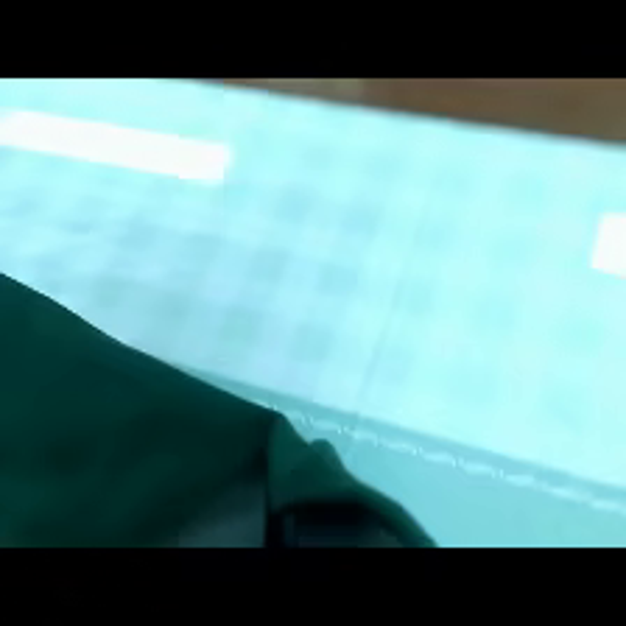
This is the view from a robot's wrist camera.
Query: So how far away from us is pixel x=540, y=160 in this picture?
A. 69.3 cm B. 45.1 cm
Result: A.
Query: Depth of pixel x=303, y=361 from the viewer?
A. 63.9 cm B. 123.0 cm
Result: A.
Query: Estimate the true distance between pixel x=303, y=361 and pixel x=65, y=222.
A. 15.9 cm B. 34.2 cm
Result: B.
Query: Compute the depth of pixel x=353, y=300 in camera coordinates.
A. 111.1 cm B. 66.0 cm C. 187.1 cm
Result: B.
Query: depth from camera for pixel x=294, y=409
A. 16.1 cm B. 39.6 cm C. 25.3 cm D. 61.9 cm
Result: D.
Query: Could you estimate how far pixel x=236, y=297 is from the camera?
A. 37.3 cm B. 68.4 cm
Result: B.
Query: Pixel x=236, y=297 to pixel x=540, y=160, how far?
A. 36.0 cm B. 153.6 cm C. 74.4 cm D. 317.2 cm
Result: A.
Query: Pixel x=166, y=286 is how far from the camera?
A. 22.2 cm B. 125.0 cm C. 39.5 cm D. 70.3 cm
Result: D.
